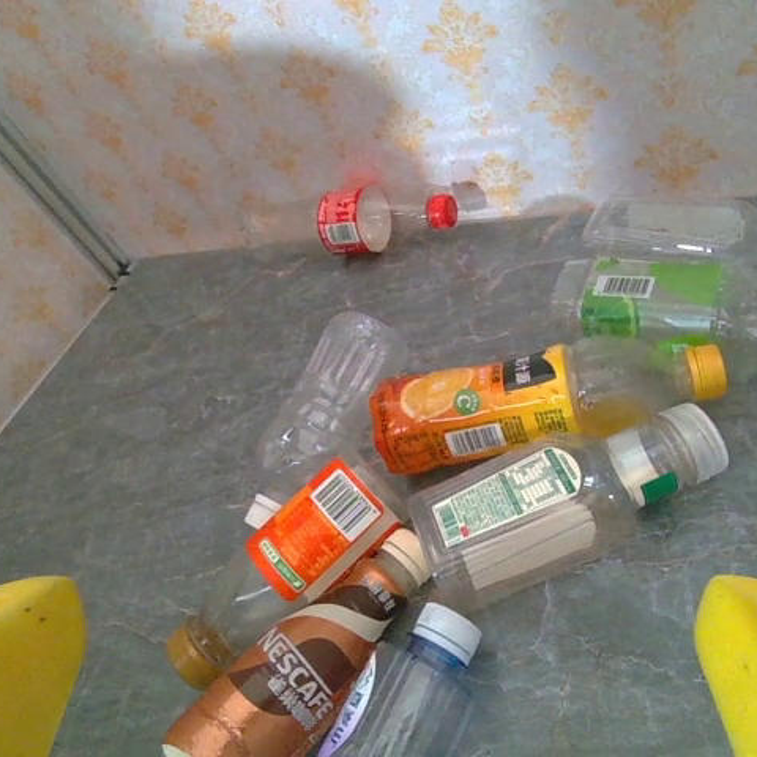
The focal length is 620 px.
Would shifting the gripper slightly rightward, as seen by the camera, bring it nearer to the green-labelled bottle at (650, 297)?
yes
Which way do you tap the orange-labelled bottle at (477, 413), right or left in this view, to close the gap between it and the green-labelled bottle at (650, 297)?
right
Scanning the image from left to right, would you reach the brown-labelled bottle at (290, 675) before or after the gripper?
before
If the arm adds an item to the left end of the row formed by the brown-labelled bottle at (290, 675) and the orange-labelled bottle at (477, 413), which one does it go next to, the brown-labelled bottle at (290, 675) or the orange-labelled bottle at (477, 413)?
the brown-labelled bottle
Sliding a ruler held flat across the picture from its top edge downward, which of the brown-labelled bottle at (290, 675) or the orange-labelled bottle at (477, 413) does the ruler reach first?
the orange-labelled bottle
